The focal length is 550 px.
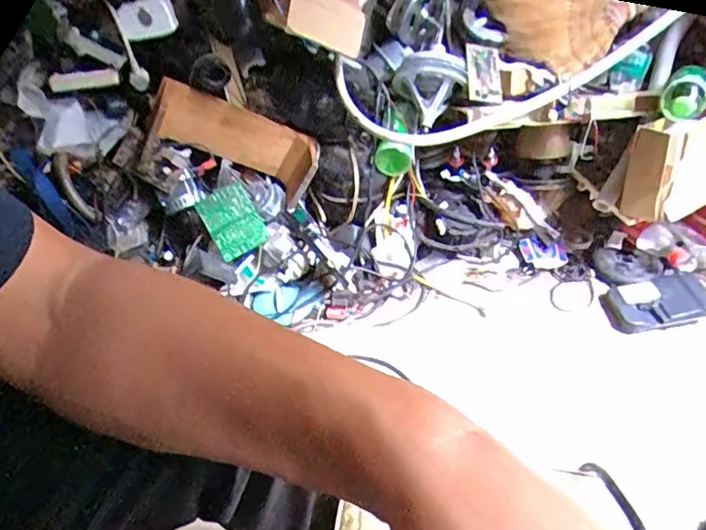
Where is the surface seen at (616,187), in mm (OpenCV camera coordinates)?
(484, -142, 1014)

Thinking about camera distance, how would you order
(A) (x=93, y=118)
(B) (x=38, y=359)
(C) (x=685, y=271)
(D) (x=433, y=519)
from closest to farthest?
(D) (x=433, y=519), (B) (x=38, y=359), (A) (x=93, y=118), (C) (x=685, y=271)

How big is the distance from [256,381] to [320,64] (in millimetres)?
878

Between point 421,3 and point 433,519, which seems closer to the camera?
point 433,519

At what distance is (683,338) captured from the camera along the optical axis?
101.3 cm

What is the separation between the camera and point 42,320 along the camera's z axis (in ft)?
0.961

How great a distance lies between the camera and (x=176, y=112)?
1.006m

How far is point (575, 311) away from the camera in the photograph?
1.054 m

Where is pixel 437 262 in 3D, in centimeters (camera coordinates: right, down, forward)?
(16.9, -0.5, 110.6)

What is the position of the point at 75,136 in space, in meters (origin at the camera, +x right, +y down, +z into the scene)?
(-0.471, -0.217, 0.936)

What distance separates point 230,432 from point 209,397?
0.059 ft

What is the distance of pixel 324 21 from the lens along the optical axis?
0.831 meters

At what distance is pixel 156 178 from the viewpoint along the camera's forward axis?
38.79 inches

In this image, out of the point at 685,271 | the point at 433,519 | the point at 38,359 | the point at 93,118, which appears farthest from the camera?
the point at 685,271

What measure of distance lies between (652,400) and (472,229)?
481 millimetres

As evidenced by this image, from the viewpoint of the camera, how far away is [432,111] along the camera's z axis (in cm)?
100.8

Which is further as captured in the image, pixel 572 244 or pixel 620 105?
pixel 572 244

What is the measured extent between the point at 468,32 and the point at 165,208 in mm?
651

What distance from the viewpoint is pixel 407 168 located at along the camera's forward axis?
1.032m

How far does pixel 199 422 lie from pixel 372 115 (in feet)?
2.795

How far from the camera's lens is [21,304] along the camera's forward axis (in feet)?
0.968

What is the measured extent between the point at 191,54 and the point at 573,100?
0.738m
